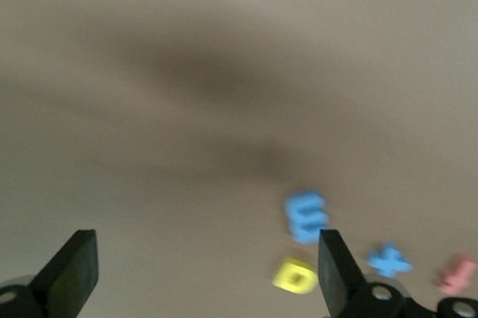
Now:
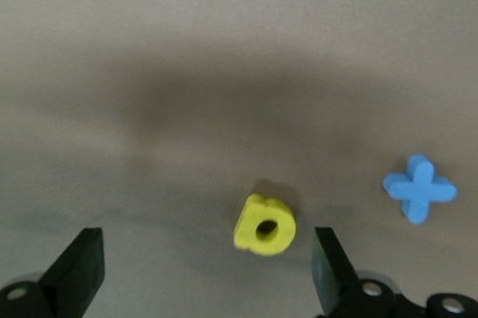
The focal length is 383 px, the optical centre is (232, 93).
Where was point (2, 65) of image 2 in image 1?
[158, 179]
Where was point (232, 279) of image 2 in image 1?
[271, 304]
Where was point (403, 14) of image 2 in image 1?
[393, 171]
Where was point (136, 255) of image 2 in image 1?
[216, 287]
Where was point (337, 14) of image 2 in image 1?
[356, 168]
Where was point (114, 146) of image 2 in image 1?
[216, 227]
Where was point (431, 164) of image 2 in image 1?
[397, 252]
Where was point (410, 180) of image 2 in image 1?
[384, 259]
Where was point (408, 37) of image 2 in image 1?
[394, 183]
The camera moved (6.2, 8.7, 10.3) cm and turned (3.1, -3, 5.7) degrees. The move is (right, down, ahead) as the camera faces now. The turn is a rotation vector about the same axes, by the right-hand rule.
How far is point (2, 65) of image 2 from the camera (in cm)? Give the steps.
Match in image 1: (158, 179)
Lens distortion: small
Without the rotation = (158, 179) rotated by (-3.1, 3, -5.7) degrees = (188, 206)
Parallax in x = 188 - 2 = 186 px
Pixels from centre = 188 - 232 = -44 px
Depth = (focal length * move right - pixels from centre * move ahead) / parallax = (383 * 6.2 - (-44) * 10.3) / 186 = (2374.6 - (-453.2)) / 186 = 2827.8 / 186 = 15.2 cm
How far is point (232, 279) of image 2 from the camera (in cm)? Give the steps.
Match in image 1: (271, 304)
Lens distortion: small
Without the rotation = (271, 304) rotated by (-3.1, 3, -5.7) degrees = (316, 328)
Parallax in x = 316 - 232 = 84 px
Pixels from centre = 316 - 232 = 84 px
Depth = (focal length * move right - pixels from centre * move ahead) / parallax = (383 * 6.2 - 84 * 10.3) / 84 = (2374.6 - 865.2) / 84 = 1509.4 / 84 = 18.0 cm
